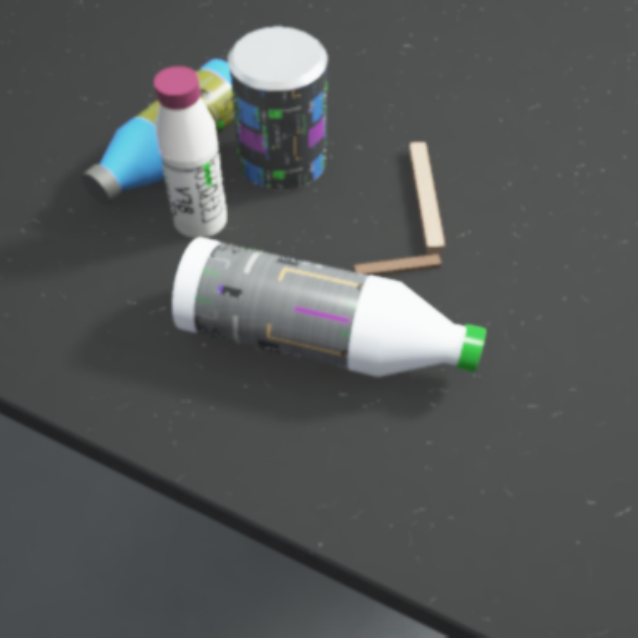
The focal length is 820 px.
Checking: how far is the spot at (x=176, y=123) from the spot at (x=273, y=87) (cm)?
7.9 cm

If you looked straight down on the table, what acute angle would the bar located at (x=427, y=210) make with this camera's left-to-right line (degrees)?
87 degrees

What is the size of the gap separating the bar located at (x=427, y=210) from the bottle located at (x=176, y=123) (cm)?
15.7 cm

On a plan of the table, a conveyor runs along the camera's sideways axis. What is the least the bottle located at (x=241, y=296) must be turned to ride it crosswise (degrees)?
73 degrees

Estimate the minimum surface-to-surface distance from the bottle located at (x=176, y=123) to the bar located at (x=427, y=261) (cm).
11.4 cm

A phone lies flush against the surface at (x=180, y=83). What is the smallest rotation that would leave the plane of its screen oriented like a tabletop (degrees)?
1 degree

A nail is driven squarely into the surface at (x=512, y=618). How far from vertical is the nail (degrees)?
0 degrees

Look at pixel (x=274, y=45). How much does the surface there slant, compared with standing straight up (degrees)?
90 degrees

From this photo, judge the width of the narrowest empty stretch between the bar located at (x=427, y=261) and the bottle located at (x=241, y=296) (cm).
3.6 cm

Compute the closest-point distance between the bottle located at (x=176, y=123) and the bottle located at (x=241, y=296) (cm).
4.4 cm

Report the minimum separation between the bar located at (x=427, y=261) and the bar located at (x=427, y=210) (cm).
0.5 cm

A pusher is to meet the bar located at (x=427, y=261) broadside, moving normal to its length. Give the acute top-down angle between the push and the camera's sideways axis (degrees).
81 degrees

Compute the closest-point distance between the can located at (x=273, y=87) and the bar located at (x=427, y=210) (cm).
7.3 cm

